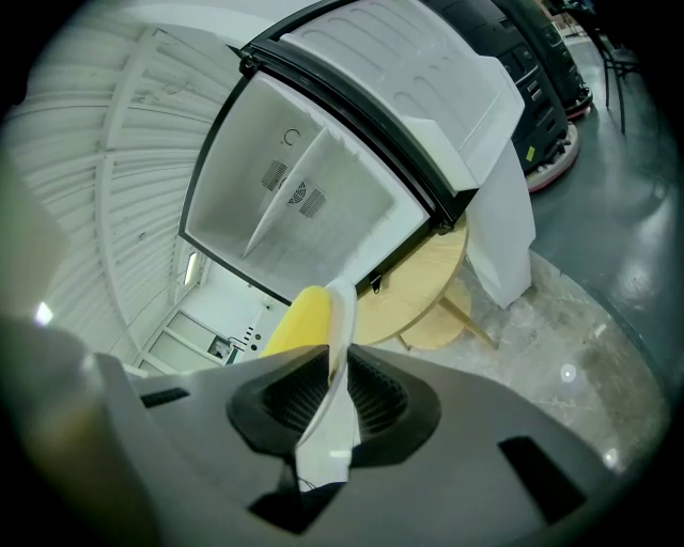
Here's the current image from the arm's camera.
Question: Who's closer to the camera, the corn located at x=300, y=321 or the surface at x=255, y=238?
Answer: the corn located at x=300, y=321

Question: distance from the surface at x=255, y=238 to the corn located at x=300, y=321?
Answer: roughly 320 mm

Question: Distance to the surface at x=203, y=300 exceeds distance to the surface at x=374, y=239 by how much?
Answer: roughly 3143 mm

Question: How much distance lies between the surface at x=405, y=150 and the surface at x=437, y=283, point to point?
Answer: roughly 222 mm

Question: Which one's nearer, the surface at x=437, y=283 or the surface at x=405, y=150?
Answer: the surface at x=405, y=150

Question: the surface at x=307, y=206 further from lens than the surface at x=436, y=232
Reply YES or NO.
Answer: YES

